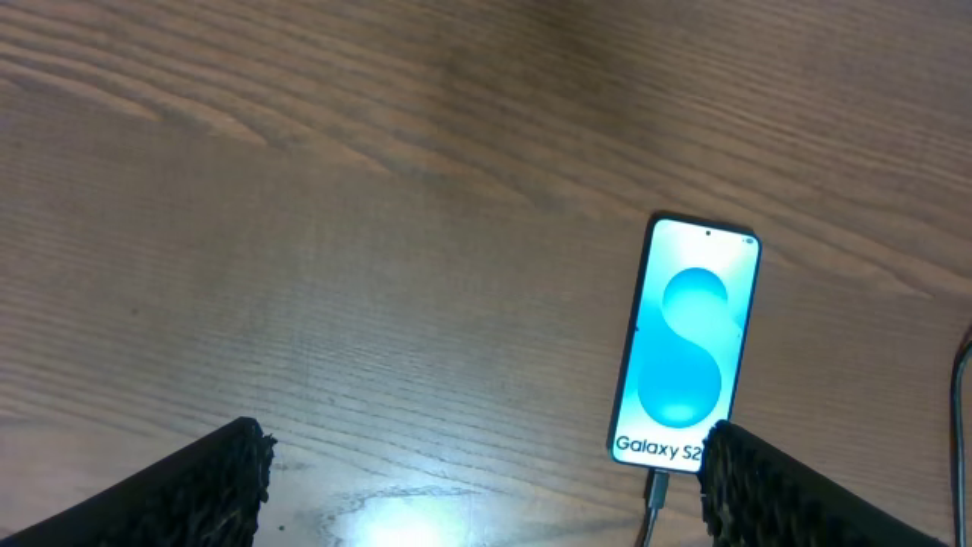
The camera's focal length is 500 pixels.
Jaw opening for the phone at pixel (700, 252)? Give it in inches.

3.0 inches

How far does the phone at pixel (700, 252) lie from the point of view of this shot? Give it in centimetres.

30.8 centimetres

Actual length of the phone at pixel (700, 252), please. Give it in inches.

6.3 inches

